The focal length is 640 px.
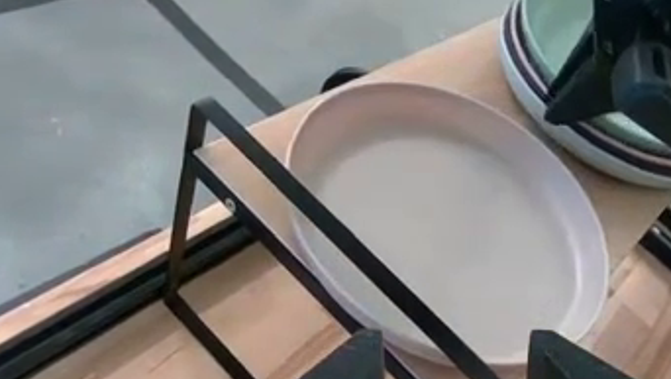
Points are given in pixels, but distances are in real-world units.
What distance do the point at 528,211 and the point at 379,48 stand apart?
1933 millimetres

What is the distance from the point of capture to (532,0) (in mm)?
459

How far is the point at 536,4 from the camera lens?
46.2 cm

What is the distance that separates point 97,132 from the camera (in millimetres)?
1649

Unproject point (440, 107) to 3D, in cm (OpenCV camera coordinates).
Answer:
(6.7, -5.1, 40.2)

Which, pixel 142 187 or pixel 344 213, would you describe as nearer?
pixel 344 213

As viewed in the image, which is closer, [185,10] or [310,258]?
[310,258]

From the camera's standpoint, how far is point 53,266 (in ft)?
4.543

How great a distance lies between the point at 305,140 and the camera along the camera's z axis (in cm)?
35.9

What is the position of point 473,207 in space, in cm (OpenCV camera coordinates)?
(8.1, 1.0, 36.7)

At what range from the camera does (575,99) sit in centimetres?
35.8

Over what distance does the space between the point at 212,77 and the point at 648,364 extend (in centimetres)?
158.4

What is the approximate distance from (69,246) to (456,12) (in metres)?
1.762

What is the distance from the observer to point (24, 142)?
61.78 inches

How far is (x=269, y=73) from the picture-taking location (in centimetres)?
199.0

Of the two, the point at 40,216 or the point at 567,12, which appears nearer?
the point at 567,12

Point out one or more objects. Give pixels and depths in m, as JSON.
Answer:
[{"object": "pale plate", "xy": [442, 213], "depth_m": 0.356}]

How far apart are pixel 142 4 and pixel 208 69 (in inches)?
12.07
